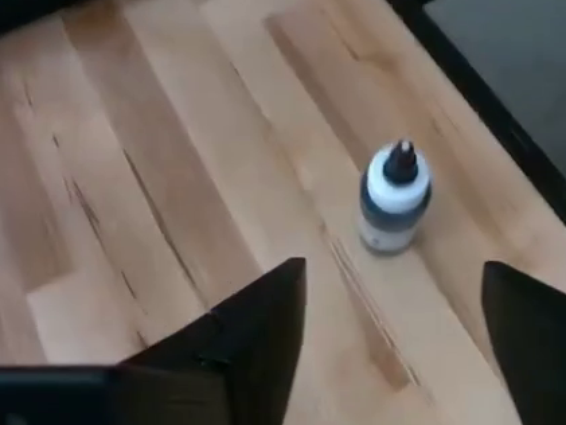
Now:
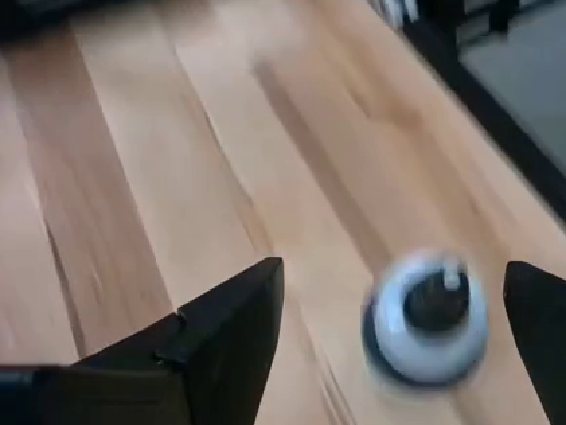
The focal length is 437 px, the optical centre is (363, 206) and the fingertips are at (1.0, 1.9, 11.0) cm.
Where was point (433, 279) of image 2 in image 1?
[397, 149]
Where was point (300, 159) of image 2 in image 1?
[305, 92]
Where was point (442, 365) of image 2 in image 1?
[408, 200]
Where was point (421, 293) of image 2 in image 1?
[394, 159]
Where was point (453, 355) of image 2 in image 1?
[414, 193]
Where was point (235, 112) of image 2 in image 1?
[253, 58]
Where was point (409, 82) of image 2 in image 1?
[387, 32]
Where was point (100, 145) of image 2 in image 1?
[151, 89]
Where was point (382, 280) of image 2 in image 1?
[367, 167]
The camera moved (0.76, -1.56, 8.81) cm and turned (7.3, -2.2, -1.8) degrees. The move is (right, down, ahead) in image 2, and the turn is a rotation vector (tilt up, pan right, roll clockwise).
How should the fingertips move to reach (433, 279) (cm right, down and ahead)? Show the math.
Same point in image 1: (397, 149)
Lens distortion: small
Corrected for the turn = (397, 149) rotated by (-7.3, 2.2, 1.8) degrees = (415, 206)
Parallax in y = 206 - 279 = -73 px
Pixels from centre = 206 - 206 = 0 px
Depth = (focal length * move down - pixels from centre * move ahead) / parallax = (437 * (-1.56) - 0 * 8.81) / (-73) = (-681.72 - 0) / (-73) = -681.72 / (-73) = 9.3 cm
Right of the camera = (x - centre x) * depth / focal length = (433 - 363) * 9.3 / 437 = 1.5 cm
Down from the camera = (y - centre y) * depth / focal length = (279 - 206) * 9.3 / 437 = 1.6 cm
Offset = (right, down, depth) - fingertips = (1.5, 1.6, 9.3) - (1.0, 1.9, 11.0) = (0.5, -0.3, -1.7) cm
If I closed now, would that point be between the fingertips? yes
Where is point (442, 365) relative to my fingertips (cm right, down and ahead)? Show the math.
Same point in image 1: (408, 200)
Lens distortion: small
Corrected for the turn = (408, 200) rotated by (-7.3, 2.2, 1.8) degrees = (425, 258)
Parallax in y = 258 - 365 = -107 px
Pixels from centre = 258 - 206 = 52 px
Depth = (focal length * move down - pixels from centre * move ahead) / parallax = (437 * (-1.56) - 52 * 8.81) / (-107) = (-681.72 - 458.12) / (-107) = -1139.84 / (-107) = 10.7 cm
Right of the camera = (x - centre x) * depth / focal length = (442 - 363) * 10.7 / 437 = 1.9 cm
Down from the camera = (y - centre y) * depth / focal length = (365 - 206) * 10.7 / 437 = 3.9 cm
Offset = (right, down, depth) - fingertips = (1.9, 3.9, 10.7) - (1.0, 1.9, 11.0) = (0.9, 2.0, -0.3) cm
If I closed now, would that point be between the fingertips? maybe
